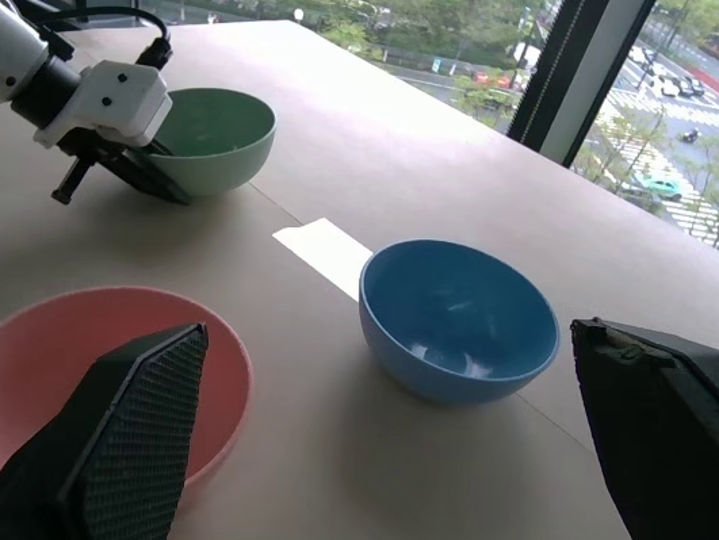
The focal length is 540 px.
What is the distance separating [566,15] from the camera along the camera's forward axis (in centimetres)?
83.4

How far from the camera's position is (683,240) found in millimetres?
598

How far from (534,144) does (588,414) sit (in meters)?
0.892

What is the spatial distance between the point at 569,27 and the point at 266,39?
0.460 m

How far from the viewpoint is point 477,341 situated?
0.382 metres

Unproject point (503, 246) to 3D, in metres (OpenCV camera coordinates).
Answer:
(0.134, -0.021, 0.508)

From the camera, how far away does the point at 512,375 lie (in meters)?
0.352

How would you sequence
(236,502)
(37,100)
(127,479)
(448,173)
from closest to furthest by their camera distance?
(127,479) < (236,502) < (37,100) < (448,173)

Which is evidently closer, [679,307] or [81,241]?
[81,241]

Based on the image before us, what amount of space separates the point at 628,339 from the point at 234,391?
20.8 cm

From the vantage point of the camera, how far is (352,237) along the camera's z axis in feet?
1.537

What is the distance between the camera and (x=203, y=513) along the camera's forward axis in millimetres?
257

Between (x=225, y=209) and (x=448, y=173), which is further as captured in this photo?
(x=448, y=173)

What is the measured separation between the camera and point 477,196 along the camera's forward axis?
0.574m

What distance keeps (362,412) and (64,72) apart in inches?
11.47

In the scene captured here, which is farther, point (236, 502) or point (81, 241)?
point (81, 241)

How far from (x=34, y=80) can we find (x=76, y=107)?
0.037 m

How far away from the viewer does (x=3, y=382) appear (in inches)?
9.60

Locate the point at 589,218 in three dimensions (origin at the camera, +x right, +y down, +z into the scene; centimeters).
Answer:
(24.8, -5.5, 58.8)

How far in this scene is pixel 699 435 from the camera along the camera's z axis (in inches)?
2.62

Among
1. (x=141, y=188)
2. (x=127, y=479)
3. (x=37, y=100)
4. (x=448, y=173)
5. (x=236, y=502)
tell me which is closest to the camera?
(x=127, y=479)

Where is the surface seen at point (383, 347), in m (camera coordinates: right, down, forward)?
(0.014, 0.045, 0.315)

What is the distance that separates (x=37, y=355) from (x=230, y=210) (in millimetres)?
222
